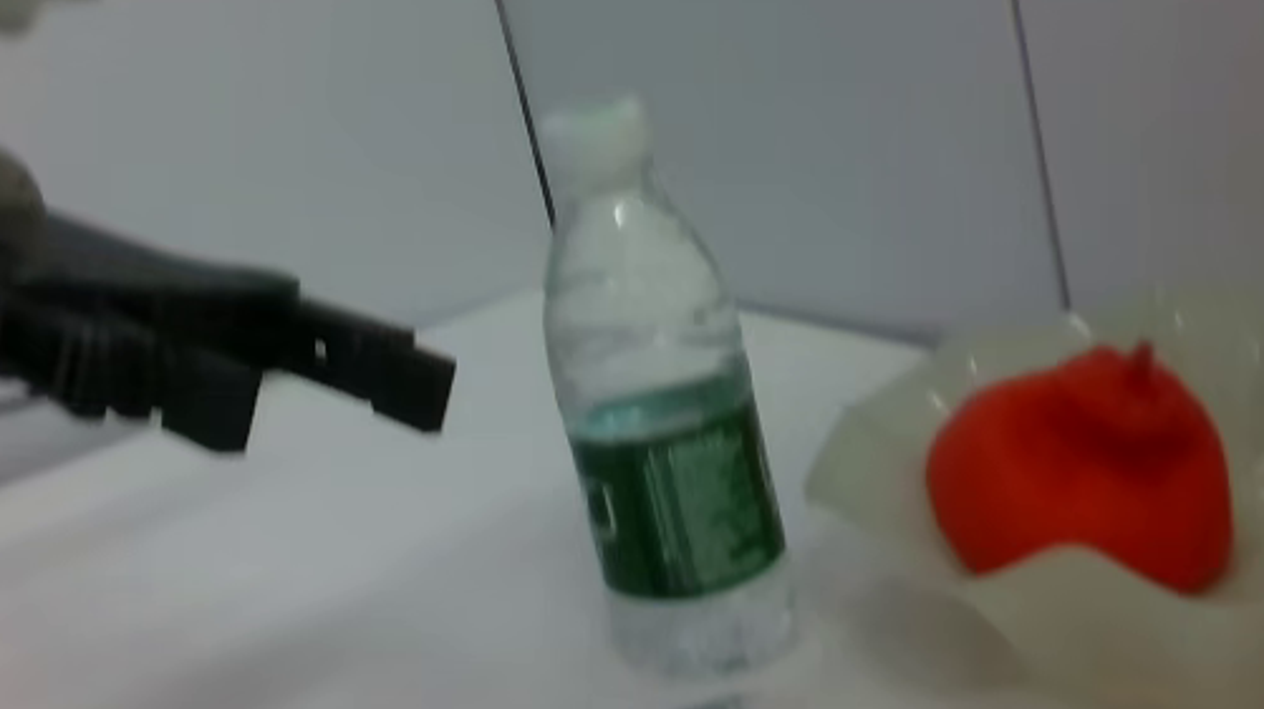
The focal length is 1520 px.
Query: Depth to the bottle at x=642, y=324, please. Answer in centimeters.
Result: 43.9 centimeters
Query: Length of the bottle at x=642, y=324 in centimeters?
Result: 17.1 centimeters
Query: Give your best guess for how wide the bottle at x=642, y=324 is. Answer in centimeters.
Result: 5.6 centimeters
